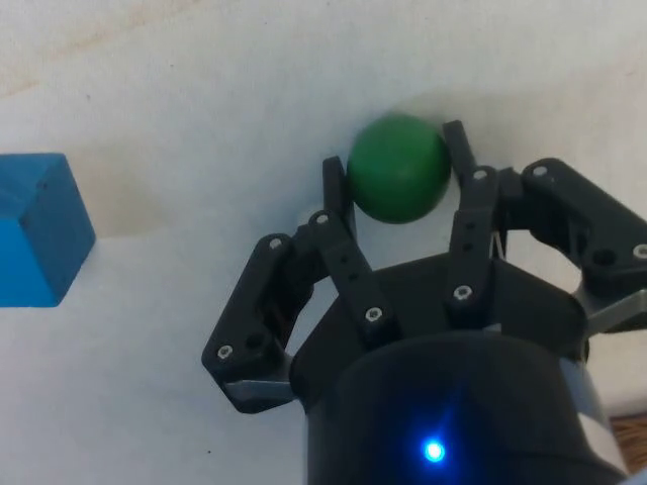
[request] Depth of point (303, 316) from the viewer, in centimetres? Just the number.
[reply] 34.0
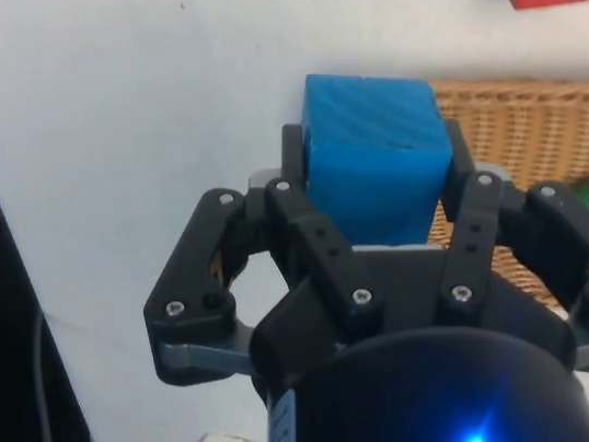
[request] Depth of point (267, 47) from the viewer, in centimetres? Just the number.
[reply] 46.1
